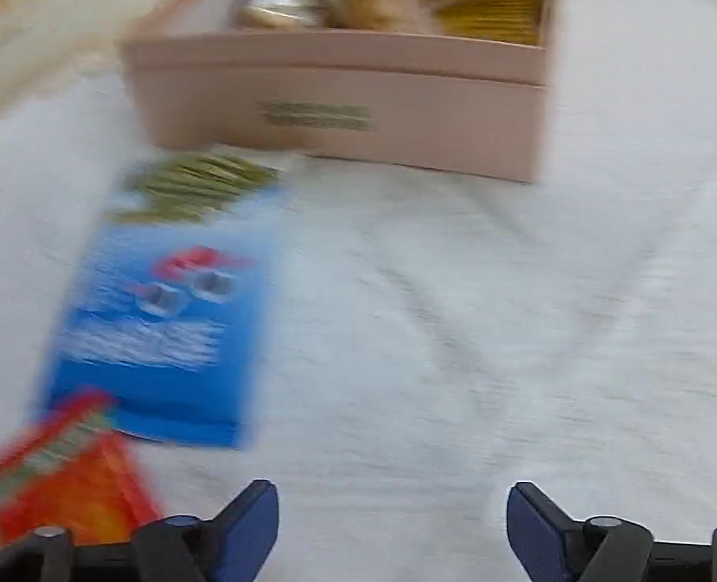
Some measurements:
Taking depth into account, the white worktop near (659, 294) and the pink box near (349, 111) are 151 mm apart.
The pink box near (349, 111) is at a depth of 252 mm.
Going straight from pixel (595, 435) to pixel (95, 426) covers 174 mm.
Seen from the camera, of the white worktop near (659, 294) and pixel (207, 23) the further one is pixel (207, 23).
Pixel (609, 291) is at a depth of 215 mm.
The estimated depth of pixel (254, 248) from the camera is 234 mm.
